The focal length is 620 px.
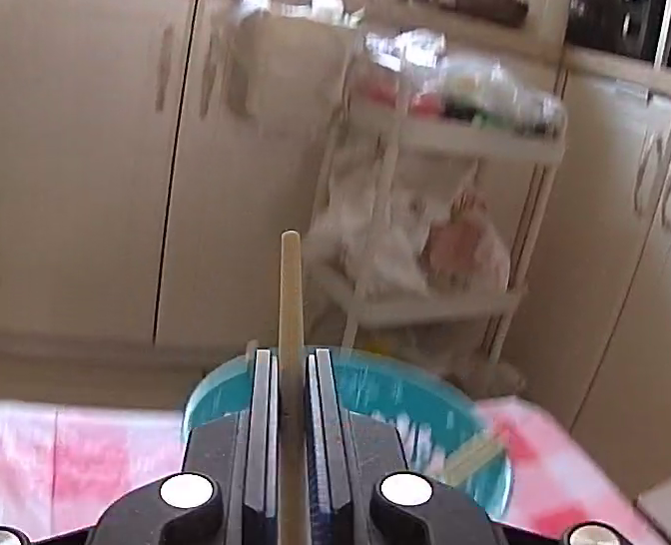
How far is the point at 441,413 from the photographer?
11.14 inches

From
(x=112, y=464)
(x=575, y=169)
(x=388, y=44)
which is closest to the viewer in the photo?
(x=112, y=464)

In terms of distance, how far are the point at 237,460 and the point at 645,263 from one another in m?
1.04

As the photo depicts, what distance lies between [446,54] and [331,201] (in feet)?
0.97

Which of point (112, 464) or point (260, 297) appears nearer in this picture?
point (112, 464)

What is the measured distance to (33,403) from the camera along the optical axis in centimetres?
101.2

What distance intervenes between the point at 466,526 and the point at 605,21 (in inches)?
56.85

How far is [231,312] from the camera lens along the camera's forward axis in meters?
1.18

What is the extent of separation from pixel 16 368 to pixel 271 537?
118.6 cm

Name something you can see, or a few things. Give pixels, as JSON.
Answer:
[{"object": "wooden chopstick", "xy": [292, 304]}]

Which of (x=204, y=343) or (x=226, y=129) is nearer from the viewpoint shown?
(x=226, y=129)

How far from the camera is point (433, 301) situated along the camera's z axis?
1000 millimetres

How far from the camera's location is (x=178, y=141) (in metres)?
1.01

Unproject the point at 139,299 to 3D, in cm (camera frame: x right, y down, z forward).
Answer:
(-36.7, 5.5, 111.8)

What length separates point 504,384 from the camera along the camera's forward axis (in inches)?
45.28

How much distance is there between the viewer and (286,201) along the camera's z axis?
3.605ft

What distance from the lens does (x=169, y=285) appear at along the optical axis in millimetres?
1122

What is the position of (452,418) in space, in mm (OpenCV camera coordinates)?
(55, 68, 279)
